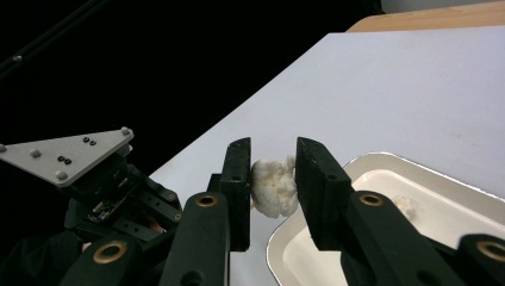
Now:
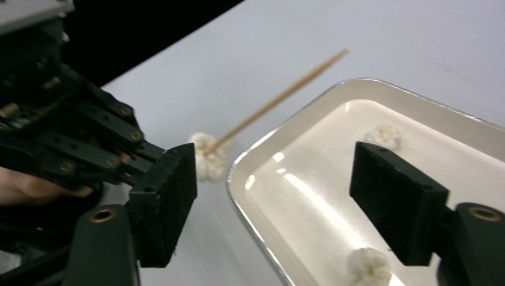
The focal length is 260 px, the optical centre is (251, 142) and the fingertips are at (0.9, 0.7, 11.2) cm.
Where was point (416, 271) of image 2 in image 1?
out of view
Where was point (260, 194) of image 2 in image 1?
[293, 262]
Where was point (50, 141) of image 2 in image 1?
[122, 226]
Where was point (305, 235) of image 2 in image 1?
out of view
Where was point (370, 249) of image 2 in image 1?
out of view
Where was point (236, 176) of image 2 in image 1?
[273, 249]
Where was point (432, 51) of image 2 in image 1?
[442, 118]
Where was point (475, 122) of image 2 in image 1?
[477, 192]
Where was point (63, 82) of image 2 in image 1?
[130, 180]
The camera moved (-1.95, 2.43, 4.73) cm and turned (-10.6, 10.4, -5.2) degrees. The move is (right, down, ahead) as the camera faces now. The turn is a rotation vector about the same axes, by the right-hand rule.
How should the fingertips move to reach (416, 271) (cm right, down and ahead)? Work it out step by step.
Same point in image 1: out of view, so can't triangulate
Depth: about 13.4 cm
Right of the camera = (x - centre x) * depth / focal length = (416 - 251) * 13.4 / 260 = 8.5 cm
Down from the camera = (y - centre y) * depth / focal length = (271 - 142) * 13.4 / 260 = 6.6 cm
Offset = (right, down, depth) - fingertips = (8.5, 6.6, 13.4) - (0.9, 0.7, 11.2) = (7.6, 5.9, 2.2) cm
If I closed now, would that point be between the fingertips? no
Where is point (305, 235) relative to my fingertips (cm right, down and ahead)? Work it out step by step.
Same point in image 1: out of view, so can't triangulate
Depth: about 16.7 cm
Right of the camera = (x - centre x) * depth / focal length = (305 - 251) * 16.7 / 260 = 3.5 cm
Down from the camera = (y - centre y) * depth / focal length = (235 - 142) * 16.7 / 260 = 6.0 cm
Offset = (right, down, depth) - fingertips = (3.5, 6.0, 16.7) - (0.9, 0.7, 11.2) = (2.6, 5.3, 5.5) cm
If I closed now, would that point be between the fingertips? no
